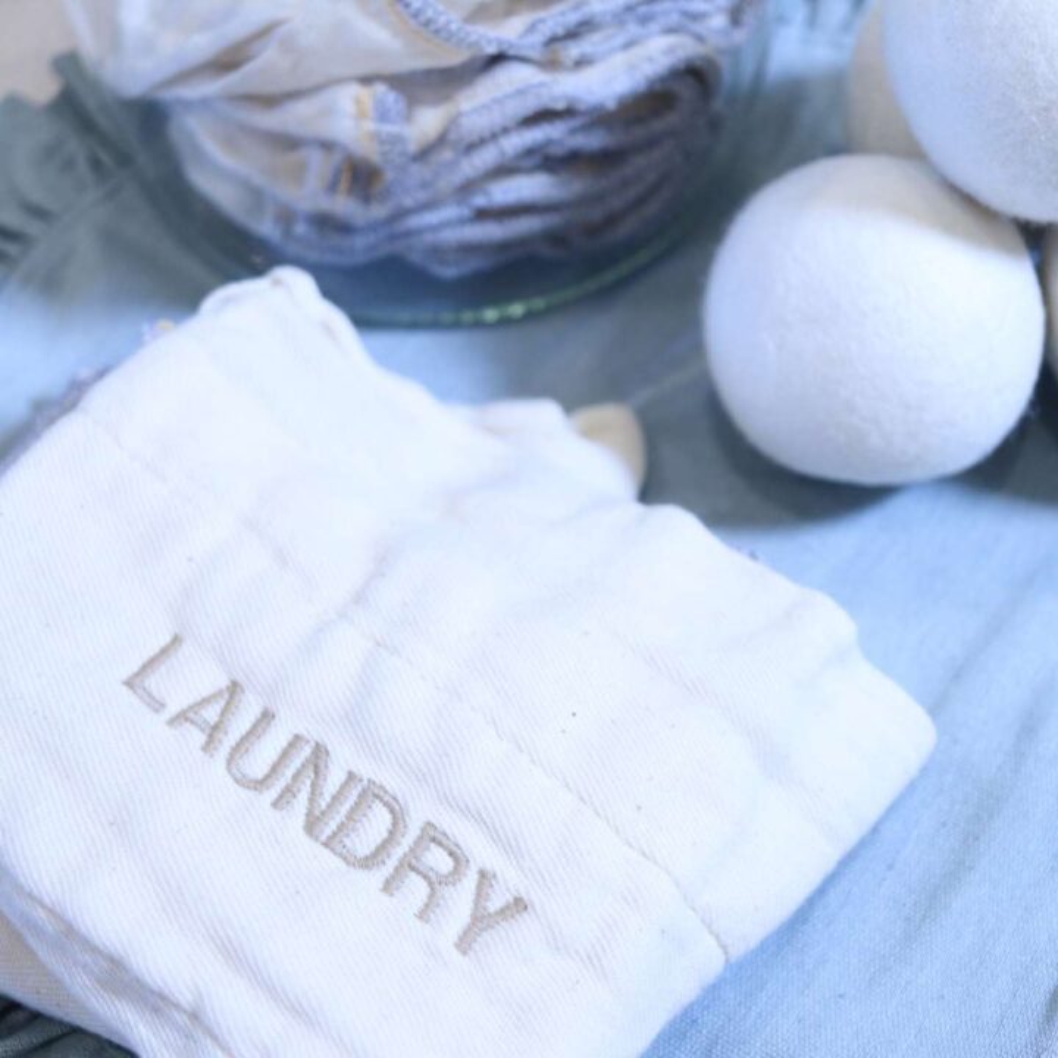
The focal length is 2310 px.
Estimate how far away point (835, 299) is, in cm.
45.9
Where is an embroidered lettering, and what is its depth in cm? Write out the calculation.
Pixel: (328, 808)
Opposite edges: (140, 667), (510, 920)
Apparent span = sqrt((510 - 140)^2 + (920 - 667)^2) = 448 px
Physical span ≈ 7.8 cm
Depth = focal length * physical span / apparent span = 2310 * 7.8 / 448 = 40.2 cm
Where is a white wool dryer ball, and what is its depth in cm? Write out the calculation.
Pixel: (872, 322)
Opposite edges: (719, 254), (1030, 393)
Apparent span = sqrt((1030 - 719)^2 + (393 - 254)^2) = 341 px
Physical span ≈ 6.8 cm
Depth = focal length * physical span / apparent span = 2310 * 6.8 / 341 = 46.1 cm
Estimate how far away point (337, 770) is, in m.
0.41
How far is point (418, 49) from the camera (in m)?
0.48
